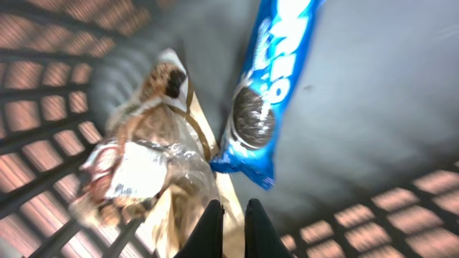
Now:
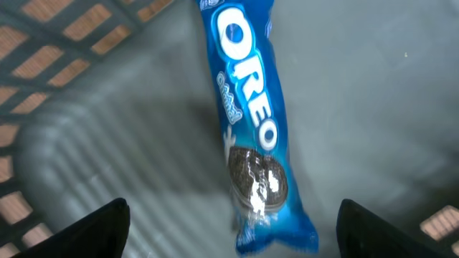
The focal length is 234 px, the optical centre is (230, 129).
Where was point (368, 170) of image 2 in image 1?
[384, 131]
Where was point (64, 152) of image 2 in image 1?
[121, 89]
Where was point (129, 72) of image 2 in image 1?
[179, 21]
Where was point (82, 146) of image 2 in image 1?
[135, 86]
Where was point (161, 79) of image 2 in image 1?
[208, 30]
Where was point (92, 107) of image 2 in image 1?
[145, 52]
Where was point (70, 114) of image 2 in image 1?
[127, 56]
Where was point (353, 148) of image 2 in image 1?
[374, 110]
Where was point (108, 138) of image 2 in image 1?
hidden
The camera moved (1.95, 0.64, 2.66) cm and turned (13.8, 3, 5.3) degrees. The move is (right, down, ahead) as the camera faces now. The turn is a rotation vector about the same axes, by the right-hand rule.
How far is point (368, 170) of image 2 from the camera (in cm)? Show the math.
Same point in image 1: (384, 131)
Lens distortion: small
Corrected for the turn = (384, 131) rotated by (-13.8, -3, -5.3) degrees = (373, 174)
Parallax in x = 373 - 368 = 5 px, too small to triangulate
Estimated depth ~ 18.0 cm
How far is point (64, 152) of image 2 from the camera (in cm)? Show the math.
Same point in image 1: (121, 89)
Lens distortion: small
Corrected for the turn = (121, 89) rotated by (-13.8, -3, -5.3) degrees = (106, 156)
Parallax in x = 106 - 64 = 42 px
Pixels from centre = 106 - 230 = -124 px
Depth = (focal length * move right - pixels from centre * move ahead) / parallax = (234 * 1.95 - (-124) * 2.66) / 42 = (456.3 - (-329.84)) / 42 = 786.14 / 42 = 18.7 cm
